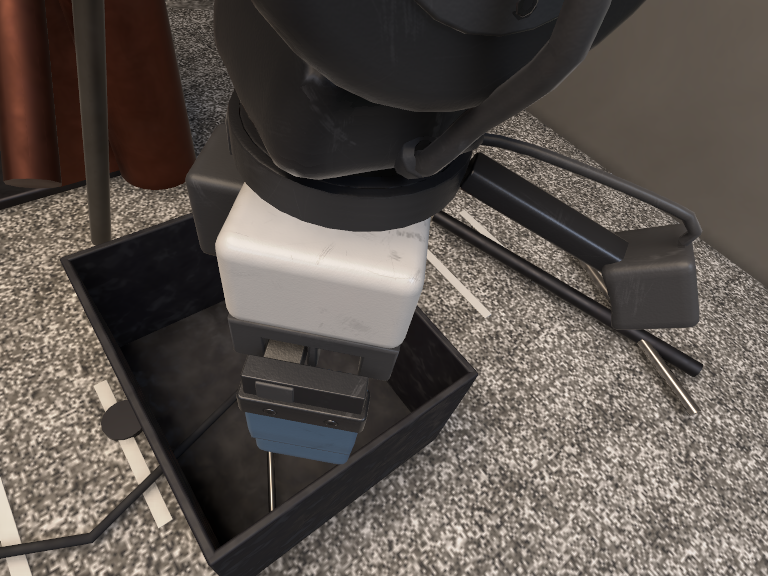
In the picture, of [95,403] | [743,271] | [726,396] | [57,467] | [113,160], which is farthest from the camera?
[743,271]

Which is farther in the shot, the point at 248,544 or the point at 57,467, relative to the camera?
the point at 57,467

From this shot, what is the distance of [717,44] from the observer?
1132 mm

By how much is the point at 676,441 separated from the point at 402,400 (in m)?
0.56

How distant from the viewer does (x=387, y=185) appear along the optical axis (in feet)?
0.39

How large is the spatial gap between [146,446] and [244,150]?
0.82 meters

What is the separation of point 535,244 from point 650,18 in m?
0.65

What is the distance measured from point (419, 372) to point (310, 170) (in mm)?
712

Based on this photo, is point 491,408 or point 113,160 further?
point 113,160

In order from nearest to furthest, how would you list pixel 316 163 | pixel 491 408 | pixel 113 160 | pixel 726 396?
pixel 316 163 → pixel 491 408 → pixel 726 396 → pixel 113 160

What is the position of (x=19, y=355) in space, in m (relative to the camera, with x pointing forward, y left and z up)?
(0.850, 0.652, -0.121)

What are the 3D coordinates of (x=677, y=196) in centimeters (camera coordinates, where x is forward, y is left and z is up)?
(134.9, -83.4, 26.0)

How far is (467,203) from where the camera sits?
1.29 meters

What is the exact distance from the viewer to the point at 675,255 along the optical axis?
0.428 feet

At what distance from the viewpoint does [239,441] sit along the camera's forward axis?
0.81 metres

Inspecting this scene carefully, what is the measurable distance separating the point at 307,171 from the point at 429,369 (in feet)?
2.23

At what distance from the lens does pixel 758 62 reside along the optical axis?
1086 mm

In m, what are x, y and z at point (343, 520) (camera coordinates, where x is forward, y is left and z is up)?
(0.767, 0.065, -0.376)

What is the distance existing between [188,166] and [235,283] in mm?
1160

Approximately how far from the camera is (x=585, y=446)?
0.91 meters

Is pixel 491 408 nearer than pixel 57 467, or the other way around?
pixel 57 467

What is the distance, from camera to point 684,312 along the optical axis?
13.5 centimetres

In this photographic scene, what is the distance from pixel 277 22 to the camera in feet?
0.21
